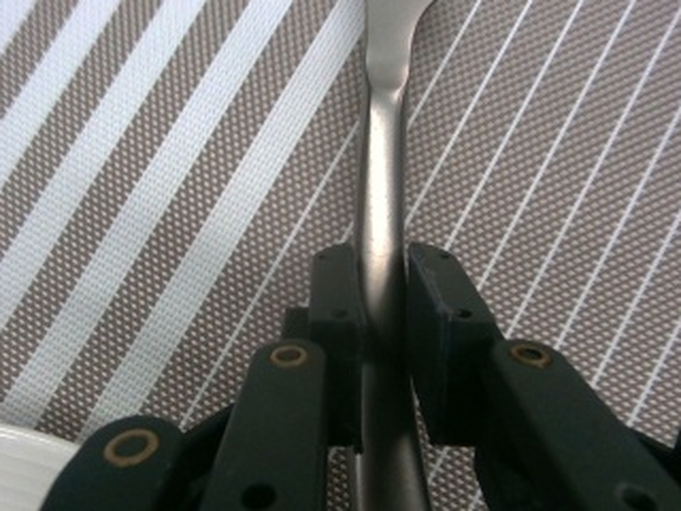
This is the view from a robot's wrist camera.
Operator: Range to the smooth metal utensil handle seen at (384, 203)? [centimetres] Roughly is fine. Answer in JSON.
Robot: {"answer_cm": 10}
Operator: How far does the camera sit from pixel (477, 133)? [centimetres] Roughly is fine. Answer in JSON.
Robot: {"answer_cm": 13}
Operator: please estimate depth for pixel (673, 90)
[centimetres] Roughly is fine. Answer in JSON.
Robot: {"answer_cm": 13}
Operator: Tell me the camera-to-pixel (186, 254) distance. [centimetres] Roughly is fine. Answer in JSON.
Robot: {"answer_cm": 13}
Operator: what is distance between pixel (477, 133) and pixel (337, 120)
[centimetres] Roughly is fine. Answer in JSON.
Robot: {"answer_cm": 4}
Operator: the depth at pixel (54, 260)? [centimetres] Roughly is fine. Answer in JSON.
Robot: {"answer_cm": 13}
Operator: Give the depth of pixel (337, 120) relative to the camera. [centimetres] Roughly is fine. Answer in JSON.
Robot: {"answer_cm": 13}
